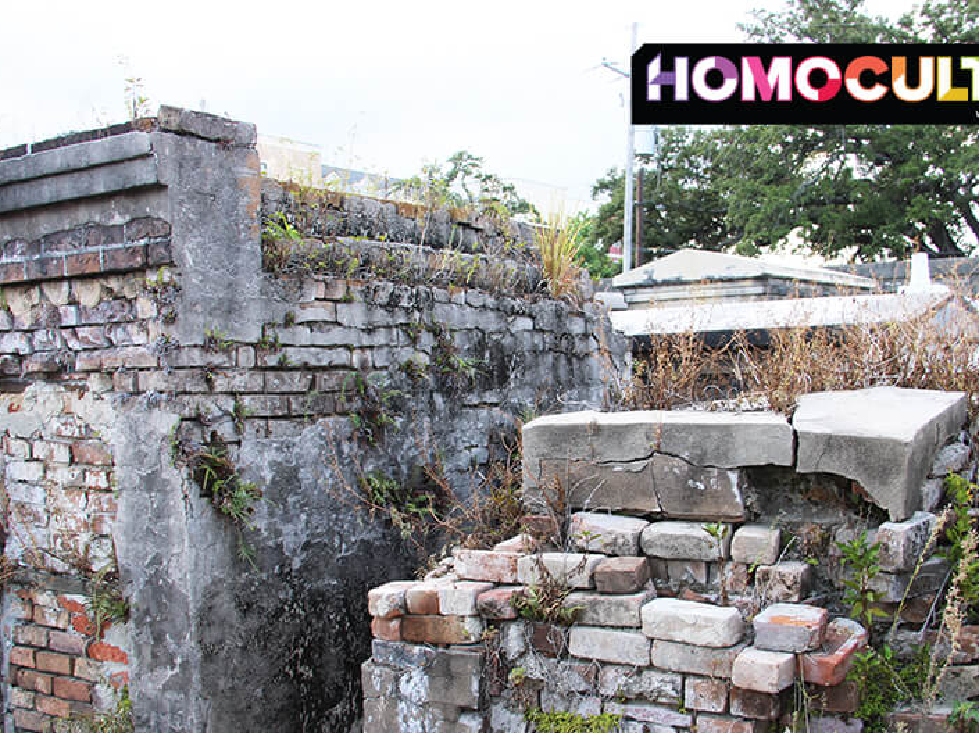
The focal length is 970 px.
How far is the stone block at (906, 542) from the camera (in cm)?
282.2
